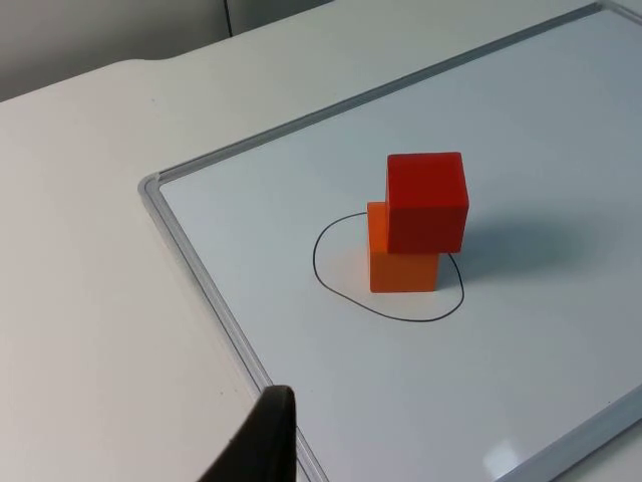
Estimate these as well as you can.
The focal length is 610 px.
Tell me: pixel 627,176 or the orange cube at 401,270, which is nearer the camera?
The orange cube at 401,270
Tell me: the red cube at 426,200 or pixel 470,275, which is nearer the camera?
The red cube at 426,200
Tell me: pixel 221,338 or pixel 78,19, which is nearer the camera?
Pixel 221,338
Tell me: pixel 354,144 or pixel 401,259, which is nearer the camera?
Pixel 401,259
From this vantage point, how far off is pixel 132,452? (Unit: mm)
401 mm
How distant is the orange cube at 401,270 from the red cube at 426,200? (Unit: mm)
72 mm
